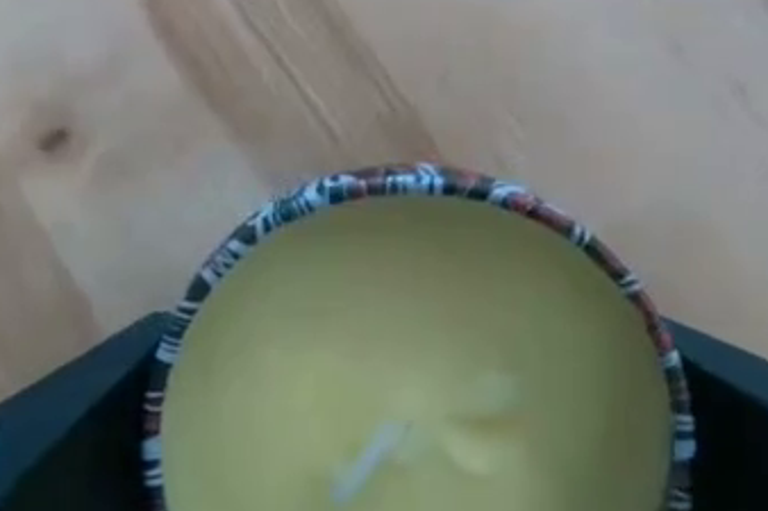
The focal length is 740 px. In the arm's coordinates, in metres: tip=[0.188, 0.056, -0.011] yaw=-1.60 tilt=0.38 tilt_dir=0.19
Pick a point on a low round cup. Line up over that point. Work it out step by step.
Low round cup: pixel (414, 416)
Going straight down, the gripper lands at: (415, 349)
Error right in the picture ≈ -0.001 m
Error up in the picture ≈ -0.004 m
Picture right, in the arm's axes = (cos(yaw), sin(yaw)) = (cos(-1.60), sin(-1.60)) = (-0.029, -1.000)
Picture up, in the arm's axes = (-sin(yaw), cos(yaw)) = (1.000, -0.029)
Move = error right * picture right + error up * picture up = -0.001 * (-0.029, -1.000) + (-0.004) * (1.000, -0.029) = (-0.004, 0.001) m
Goal = tip + move = (0.188, 0.056) + (-0.004, 0.001) = (0.184, 0.057) m
Length of the move = sqrt((-0.004)^2 + 0.001^2) = 0.004 m
Lined up to begin with (within 0.02 m)? 0.004 < 0.02, so yes
